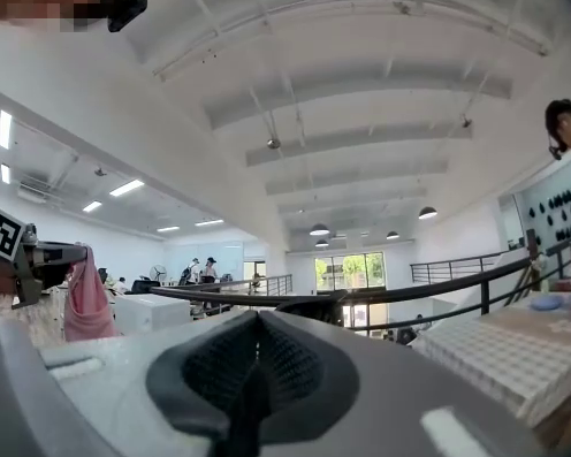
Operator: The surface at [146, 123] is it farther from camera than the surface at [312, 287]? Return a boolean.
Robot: false
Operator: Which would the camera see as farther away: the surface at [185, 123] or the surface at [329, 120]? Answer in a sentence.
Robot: Comparing the surface at [185, 123] with the surface at [329, 120], the object at greater depth is the surface at [329, 120].
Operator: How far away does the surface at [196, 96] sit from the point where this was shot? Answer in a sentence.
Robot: The distance from the camera to the surface at [196, 96] is 2.0 m.
